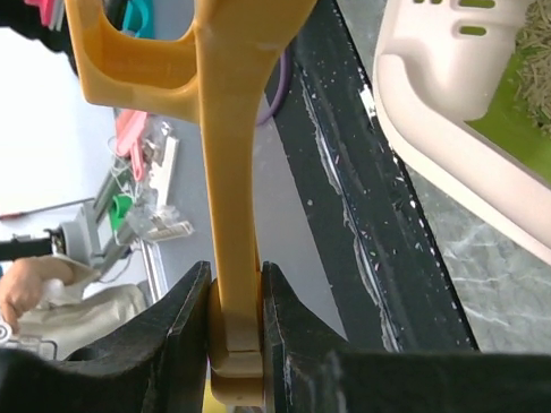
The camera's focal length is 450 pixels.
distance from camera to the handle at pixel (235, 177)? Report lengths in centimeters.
approx. 10.1 centimeters
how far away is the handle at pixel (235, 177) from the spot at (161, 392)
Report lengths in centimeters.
approx. 4.8 centimeters
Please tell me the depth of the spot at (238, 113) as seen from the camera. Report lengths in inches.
approx. 3.7 inches
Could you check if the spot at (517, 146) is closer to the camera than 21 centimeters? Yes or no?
no
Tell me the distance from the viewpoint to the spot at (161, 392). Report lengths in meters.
approx. 0.077 meters
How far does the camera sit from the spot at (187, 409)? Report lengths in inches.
approx. 4.2 inches
